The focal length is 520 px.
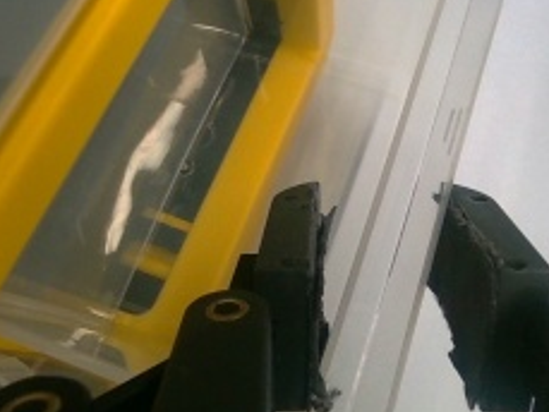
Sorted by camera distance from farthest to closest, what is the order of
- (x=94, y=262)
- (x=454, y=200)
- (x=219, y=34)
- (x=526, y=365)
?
(x=219, y=34) > (x=94, y=262) > (x=454, y=200) > (x=526, y=365)

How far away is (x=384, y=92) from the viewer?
0.215m

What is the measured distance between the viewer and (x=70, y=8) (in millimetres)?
87

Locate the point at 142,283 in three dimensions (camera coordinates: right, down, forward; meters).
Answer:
(-0.043, 0.026, 0.178)

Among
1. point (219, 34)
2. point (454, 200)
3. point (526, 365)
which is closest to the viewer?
point (526, 365)

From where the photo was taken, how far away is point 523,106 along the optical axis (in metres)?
0.205

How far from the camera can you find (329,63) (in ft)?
0.730

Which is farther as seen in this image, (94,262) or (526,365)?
(94,262)

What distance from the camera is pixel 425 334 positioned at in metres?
0.181

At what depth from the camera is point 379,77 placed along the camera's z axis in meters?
0.217

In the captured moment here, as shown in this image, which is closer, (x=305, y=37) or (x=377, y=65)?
(x=305, y=37)

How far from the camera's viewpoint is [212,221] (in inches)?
7.08

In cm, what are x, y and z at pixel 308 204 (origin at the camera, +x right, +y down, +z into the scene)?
(0.7, 0.0, 9.7)

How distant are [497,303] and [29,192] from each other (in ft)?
0.242

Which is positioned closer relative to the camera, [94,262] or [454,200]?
[454,200]

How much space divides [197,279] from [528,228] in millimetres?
123

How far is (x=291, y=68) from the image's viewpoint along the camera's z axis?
0.638 feet

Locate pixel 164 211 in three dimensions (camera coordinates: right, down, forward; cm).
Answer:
(-3.7, 0.2, 18.5)

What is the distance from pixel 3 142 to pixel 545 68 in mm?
207

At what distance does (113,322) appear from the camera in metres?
0.176

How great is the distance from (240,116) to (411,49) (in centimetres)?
8.5

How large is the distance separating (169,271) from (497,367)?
122mm

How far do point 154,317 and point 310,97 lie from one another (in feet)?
0.322
